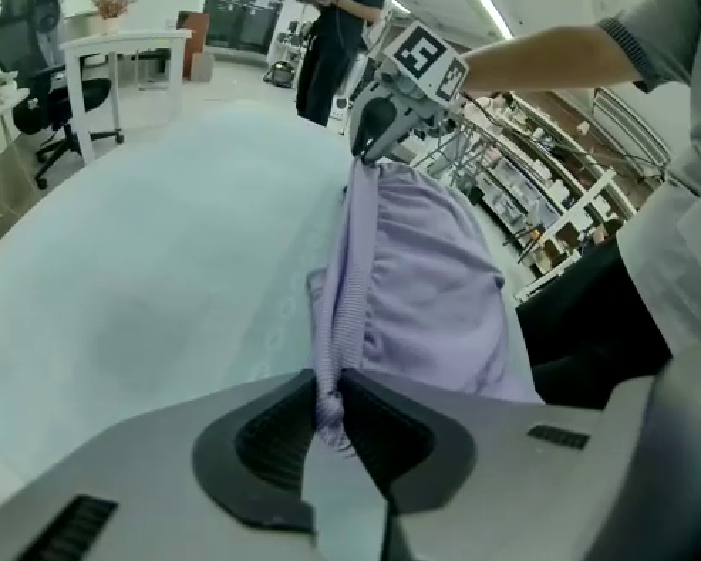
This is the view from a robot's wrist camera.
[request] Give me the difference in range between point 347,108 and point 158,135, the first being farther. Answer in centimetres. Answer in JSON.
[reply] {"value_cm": 242.1}
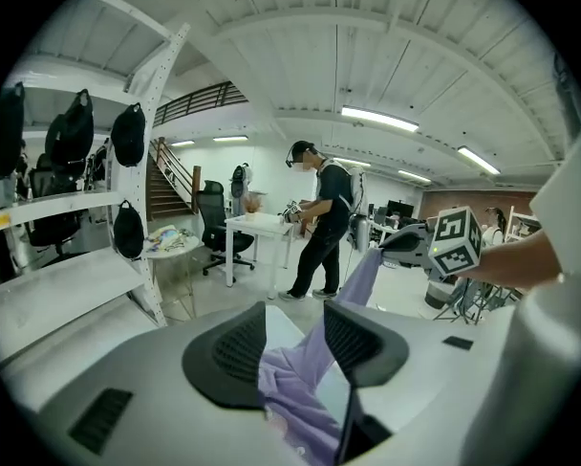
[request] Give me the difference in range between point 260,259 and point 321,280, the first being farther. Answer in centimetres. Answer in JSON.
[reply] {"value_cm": 33.3}
